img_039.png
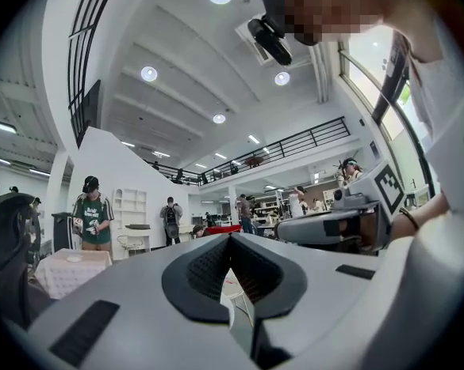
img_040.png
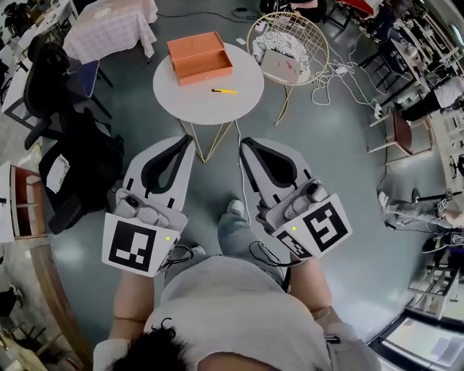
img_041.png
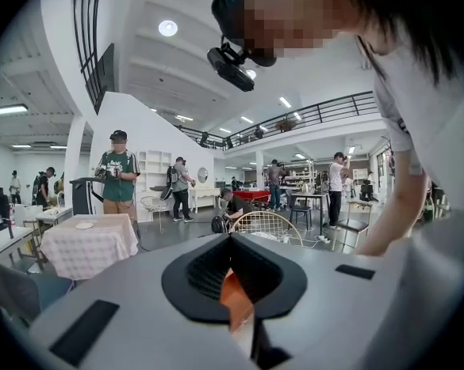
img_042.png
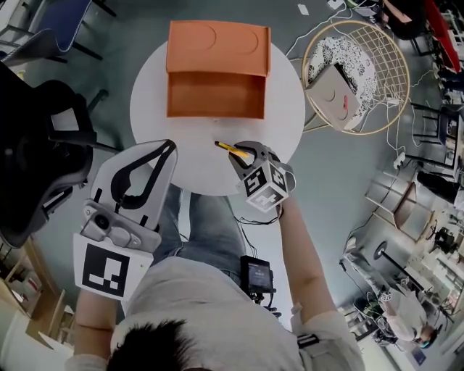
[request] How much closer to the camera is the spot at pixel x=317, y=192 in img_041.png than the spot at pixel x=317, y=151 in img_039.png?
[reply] 1.49m.
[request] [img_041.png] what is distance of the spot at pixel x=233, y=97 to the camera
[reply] Approximately 5.67m.
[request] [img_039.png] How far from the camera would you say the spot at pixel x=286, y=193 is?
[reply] Approximately 7.18m.
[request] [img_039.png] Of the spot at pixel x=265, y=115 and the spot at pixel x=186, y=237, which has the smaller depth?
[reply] The spot at pixel x=186, y=237.
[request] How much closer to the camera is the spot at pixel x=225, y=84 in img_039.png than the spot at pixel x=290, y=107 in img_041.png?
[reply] 1.63m.
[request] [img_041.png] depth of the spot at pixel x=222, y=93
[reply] Approximately 5.38m.
